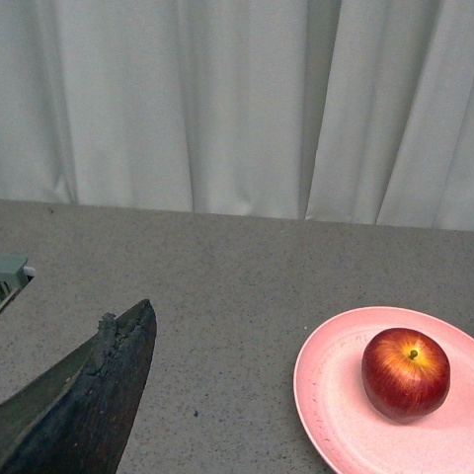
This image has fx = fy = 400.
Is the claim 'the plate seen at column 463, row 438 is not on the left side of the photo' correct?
Yes
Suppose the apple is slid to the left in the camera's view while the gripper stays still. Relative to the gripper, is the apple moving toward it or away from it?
Toward it
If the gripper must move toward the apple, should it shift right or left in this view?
Right
